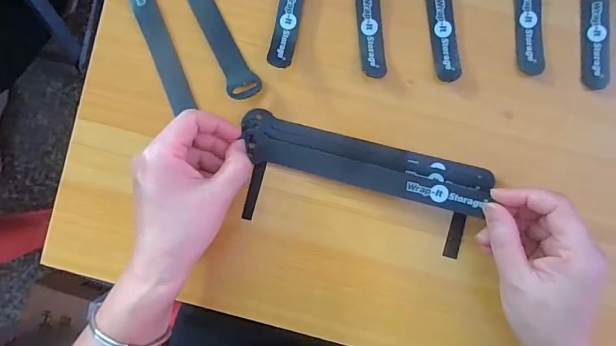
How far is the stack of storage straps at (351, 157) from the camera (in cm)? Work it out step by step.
Endpoints: (241, 130), (489, 197)
Actual size ~ 20.0 cm
Size in pixels = sqrt((489 - 241)**2 + (197 - 130)**2) = 257 px
Focal length ~ 400 px
Depth = focal length * actual size / size in pixels = 400 * 20.0 / 257 = 31.1 cm
